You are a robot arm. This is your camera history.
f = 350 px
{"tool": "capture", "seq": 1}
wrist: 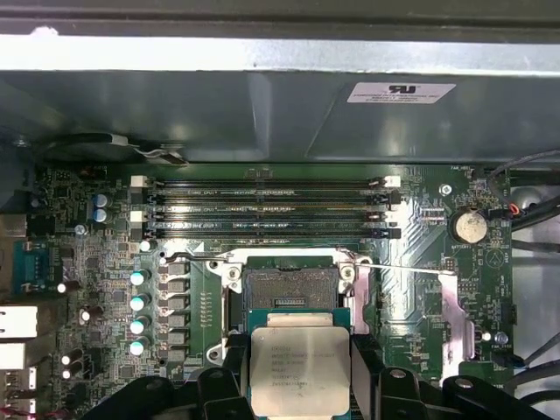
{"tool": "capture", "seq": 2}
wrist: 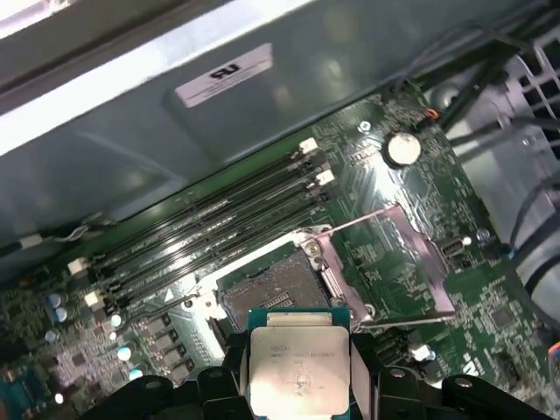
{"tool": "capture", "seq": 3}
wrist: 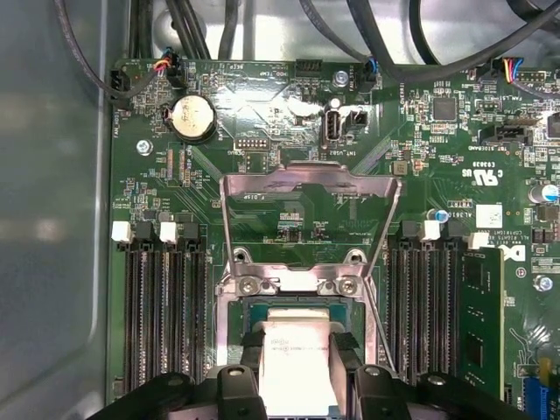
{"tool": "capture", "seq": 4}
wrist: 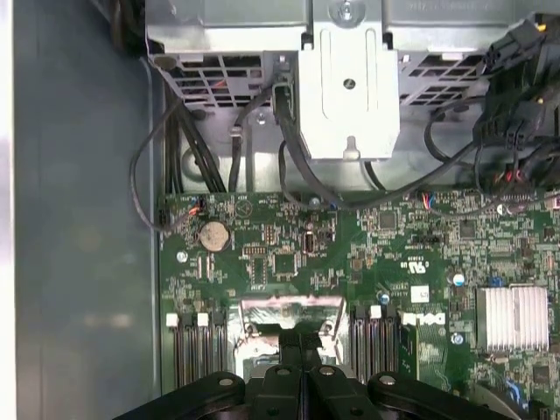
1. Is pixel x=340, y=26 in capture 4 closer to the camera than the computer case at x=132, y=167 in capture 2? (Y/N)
N.
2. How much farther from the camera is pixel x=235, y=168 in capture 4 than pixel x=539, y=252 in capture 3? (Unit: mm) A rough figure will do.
91 mm.
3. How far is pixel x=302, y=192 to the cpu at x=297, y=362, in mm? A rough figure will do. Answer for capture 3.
77 mm.
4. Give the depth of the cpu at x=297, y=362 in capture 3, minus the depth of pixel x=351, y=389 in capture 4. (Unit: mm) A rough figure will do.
51 mm.
